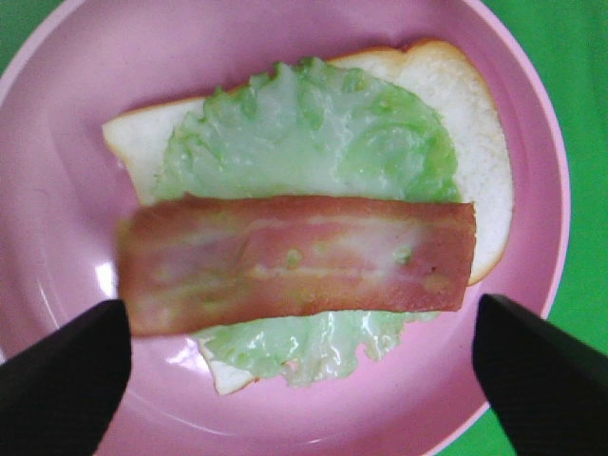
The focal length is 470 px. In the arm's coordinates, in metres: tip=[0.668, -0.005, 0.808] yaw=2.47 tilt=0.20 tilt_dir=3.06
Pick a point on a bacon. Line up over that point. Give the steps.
Bacon: pixel (205, 261)
Where the gripper would land: (278, 267)
Error right in the image ~ -0.025 m
Error up in the image ~ 0.004 m
Image right, in the arm's axes = (cos(yaw), sin(yaw)) = (cos(2.47), sin(2.47)) = (-0.783, 0.622)
Image up, in the arm's axes = (-sin(yaw), cos(yaw)) = (-0.622, -0.783)
Move = error right * image right + error up * image up = -0.025 * (-0.783, 0.622) + 0.004 * (-0.622, -0.783) = (0.017, -0.019) m
New position = tip + move = (0.668, -0.005) + (0.017, -0.019) = (0.685, -0.024) m
Length of the move = sqrt(0.017**2 + (-0.019)**2) = 0.025 m
Lined up before the move (within 0.02 m)? 0.025 >= 0.02, so no
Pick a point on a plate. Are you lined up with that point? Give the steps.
Plate: pixel (100, 59)
Where the gripper would land: (278, 267)
Error right in the image ~ -0.057 m
Error up in the image ~ 0.068 m
Image right, in the arm's axes = (cos(yaw), sin(yaw)) = (cos(2.47), sin(2.47)) = (-0.783, 0.622)
Image up, in the arm's axes = (-sin(yaw), cos(yaw)) = (-0.622, -0.783)
Move = error right * image right + error up * image up = -0.057 * (-0.783, 0.622) + 0.068 * (-0.622, -0.783) = (0.002, -0.089) m
New position = tip + move = (0.668, -0.005) + (0.002, -0.089) = (0.670, -0.094) m
Length of the move = sqrt(0.002**2 + (-0.089)**2) = 0.089 m
Lined up (within 0.02 m)? 0.089 >= 0.02, so no
